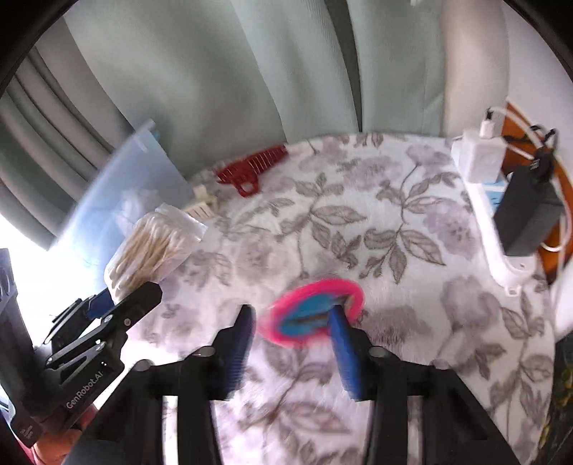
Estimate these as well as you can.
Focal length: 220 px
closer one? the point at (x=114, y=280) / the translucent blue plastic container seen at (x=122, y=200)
The point at (x=114, y=280), it seems.
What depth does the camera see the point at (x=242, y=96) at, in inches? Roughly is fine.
Roughly 10 in.
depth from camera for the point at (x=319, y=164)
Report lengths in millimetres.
Looks like 271 mm.
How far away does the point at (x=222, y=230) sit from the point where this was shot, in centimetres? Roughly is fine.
27 cm or so.
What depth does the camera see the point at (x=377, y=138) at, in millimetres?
260 mm.
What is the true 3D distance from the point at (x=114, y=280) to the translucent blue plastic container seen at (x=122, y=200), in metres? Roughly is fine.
Straight line: 0.13 m.
